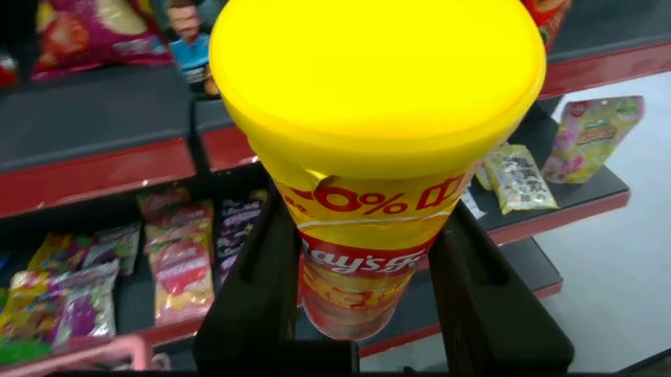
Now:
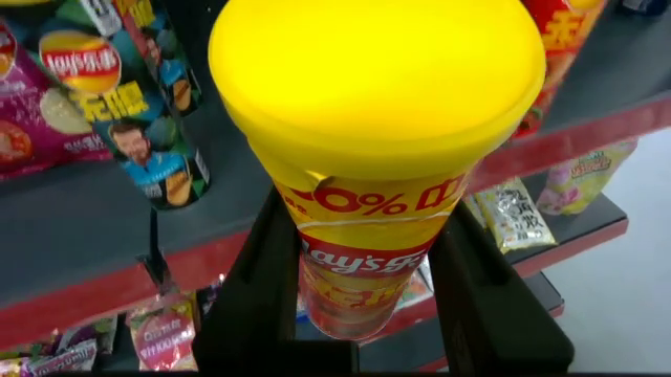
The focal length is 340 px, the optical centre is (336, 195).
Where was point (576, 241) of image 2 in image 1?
[577, 207]
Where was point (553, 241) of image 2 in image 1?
[555, 205]
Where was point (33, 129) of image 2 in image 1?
[90, 24]
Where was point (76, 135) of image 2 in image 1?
[127, 36]
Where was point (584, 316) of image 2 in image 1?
[581, 299]
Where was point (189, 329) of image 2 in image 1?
[203, 258]
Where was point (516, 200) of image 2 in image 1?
[521, 167]
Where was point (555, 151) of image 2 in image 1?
[559, 78]
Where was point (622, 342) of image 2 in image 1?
[617, 326]
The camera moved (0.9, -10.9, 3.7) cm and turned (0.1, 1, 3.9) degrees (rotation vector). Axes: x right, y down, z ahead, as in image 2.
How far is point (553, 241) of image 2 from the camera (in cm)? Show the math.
Same point in image 1: (555, 205)
Lens distortion: small
With the camera's turn undone = (555, 205) rotated by (-0.1, -1, -3.9) degrees = (547, 191)
Disparity in y = 191 - 241 = -50 px
Pixels from centre = 191 - 195 = -4 px
Depth = (focal length · move down - pixels from centre · move ahead) / disparity = (340 · (-10.9) - (-4) · 3.7) / (-50) = (-3706 - (-14.8)) / (-50) = -3691.2 / (-50) = 73.8 cm
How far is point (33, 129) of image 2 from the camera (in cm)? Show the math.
Same point in image 1: (90, 24)
Lens distortion: small
With the camera's turn undone = (90, 24) rotated by (-0.1, -1, -3.9) degrees = (70, 40)
Disparity in y = 40 - 129 = -89 px
Pixels from centre = 40 - 195 = -155 px
Depth = (focal length · move down - pixels from centre · move ahead) / disparity = (340 · (-10.9) - (-155) · 3.7) / (-89) = (-3706 - (-573.5)) / (-89) = -3132.5 / (-89) = 35.2 cm
